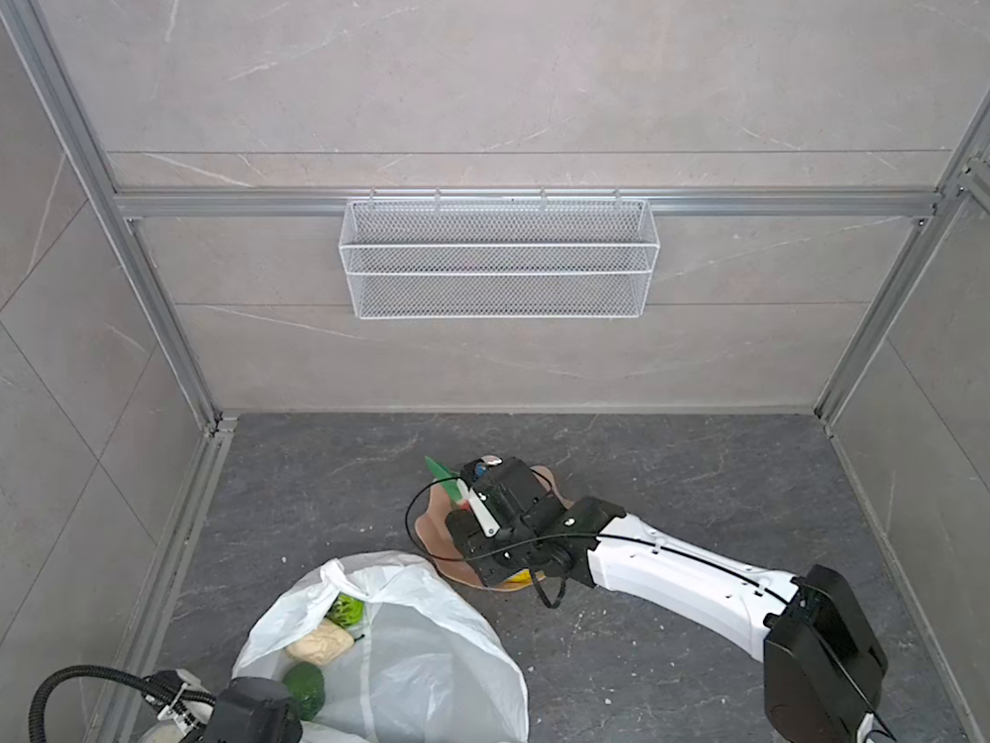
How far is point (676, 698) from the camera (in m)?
0.889
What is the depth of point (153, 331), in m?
1.074
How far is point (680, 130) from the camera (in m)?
0.875
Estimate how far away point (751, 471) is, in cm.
114.8
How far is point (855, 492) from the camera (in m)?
1.175
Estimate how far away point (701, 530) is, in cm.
106.3
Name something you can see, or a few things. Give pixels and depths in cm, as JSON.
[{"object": "white wire mesh basket", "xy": [515, 267], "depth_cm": 89.8}]
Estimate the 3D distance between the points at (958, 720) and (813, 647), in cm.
64.5
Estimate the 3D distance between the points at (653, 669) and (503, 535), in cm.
33.7
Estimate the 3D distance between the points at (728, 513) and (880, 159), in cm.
56.0
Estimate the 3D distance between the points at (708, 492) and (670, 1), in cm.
70.7
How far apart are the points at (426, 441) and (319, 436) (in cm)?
20.2
